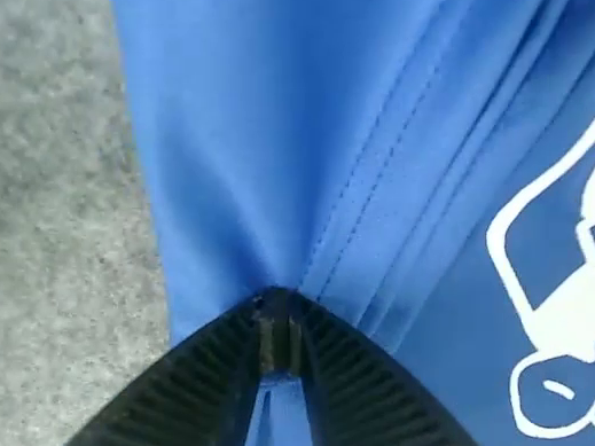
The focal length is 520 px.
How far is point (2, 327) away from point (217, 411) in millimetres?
83

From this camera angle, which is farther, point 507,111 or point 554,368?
point 554,368

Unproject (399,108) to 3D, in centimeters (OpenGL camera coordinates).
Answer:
(2.2, 2.5, -11.0)

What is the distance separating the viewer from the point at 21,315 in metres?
0.142

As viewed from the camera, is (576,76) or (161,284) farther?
(161,284)

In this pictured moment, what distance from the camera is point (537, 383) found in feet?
0.441

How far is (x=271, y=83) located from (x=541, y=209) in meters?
0.067

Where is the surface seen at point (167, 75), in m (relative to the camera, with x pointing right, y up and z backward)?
(-0.027, 0.031, -0.108)

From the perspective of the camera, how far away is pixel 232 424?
0.094 m

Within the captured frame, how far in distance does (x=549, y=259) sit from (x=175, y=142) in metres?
0.090

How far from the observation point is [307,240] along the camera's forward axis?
124 mm

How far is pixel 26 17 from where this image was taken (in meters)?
0.109

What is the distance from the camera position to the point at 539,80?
10.5cm

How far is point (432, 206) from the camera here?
0.382 ft

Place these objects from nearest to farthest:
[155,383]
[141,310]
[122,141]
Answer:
[155,383]
[122,141]
[141,310]

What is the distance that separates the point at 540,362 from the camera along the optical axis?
0.132 meters

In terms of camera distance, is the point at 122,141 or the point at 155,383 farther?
the point at 122,141

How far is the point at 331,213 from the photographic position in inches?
4.75

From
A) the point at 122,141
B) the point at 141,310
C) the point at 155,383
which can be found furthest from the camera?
the point at 141,310

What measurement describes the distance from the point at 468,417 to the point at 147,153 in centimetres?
10.8

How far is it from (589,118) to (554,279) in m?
0.039

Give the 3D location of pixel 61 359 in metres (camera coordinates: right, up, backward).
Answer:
(-0.065, -0.038, -0.147)

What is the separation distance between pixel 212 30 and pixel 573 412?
0.133 m
